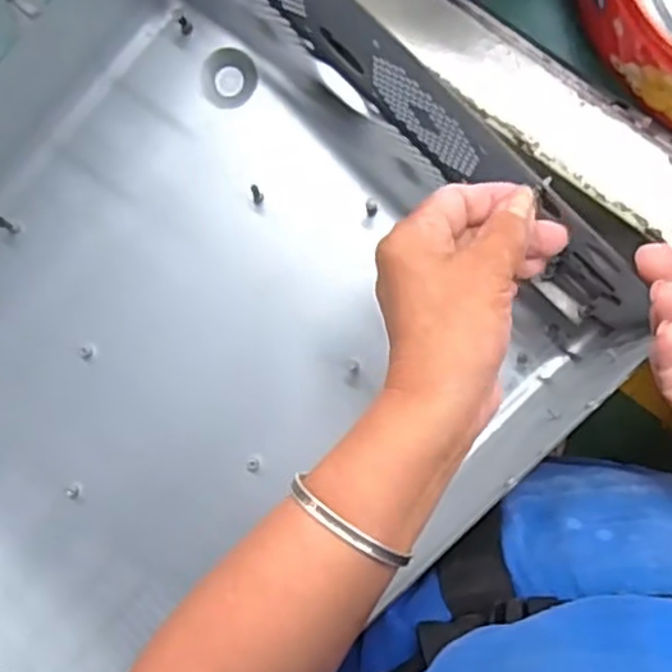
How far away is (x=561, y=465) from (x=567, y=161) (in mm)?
175

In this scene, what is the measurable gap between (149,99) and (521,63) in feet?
0.720

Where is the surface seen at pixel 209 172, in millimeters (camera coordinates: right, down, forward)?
(-77, -96, 469)

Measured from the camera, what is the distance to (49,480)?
0.464 meters

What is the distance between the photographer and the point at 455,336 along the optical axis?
0.298m

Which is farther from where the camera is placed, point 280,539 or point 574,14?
point 574,14

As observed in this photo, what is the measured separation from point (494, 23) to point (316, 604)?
0.349 metres

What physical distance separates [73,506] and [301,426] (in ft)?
0.495

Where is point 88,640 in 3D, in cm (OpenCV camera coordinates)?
(-15.6, 19.3, 45.9)

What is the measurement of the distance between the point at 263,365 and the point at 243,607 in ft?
0.667

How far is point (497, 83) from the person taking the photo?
46.1 centimetres

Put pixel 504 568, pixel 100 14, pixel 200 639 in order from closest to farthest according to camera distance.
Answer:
1. pixel 200 639
2. pixel 504 568
3. pixel 100 14

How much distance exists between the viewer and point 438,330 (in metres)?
0.300

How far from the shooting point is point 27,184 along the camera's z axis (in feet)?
1.541

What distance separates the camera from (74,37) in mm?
428

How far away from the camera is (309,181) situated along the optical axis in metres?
0.464

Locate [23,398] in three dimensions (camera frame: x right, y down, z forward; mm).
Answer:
(-196, 41, 470)

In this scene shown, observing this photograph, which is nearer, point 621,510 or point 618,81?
point 621,510

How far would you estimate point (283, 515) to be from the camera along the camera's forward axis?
30.1 cm

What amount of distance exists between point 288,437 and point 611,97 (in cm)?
27.4

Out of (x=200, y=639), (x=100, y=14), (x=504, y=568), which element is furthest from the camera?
(x=100, y=14)

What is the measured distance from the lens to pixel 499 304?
30.8cm

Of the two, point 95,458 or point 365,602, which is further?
point 95,458
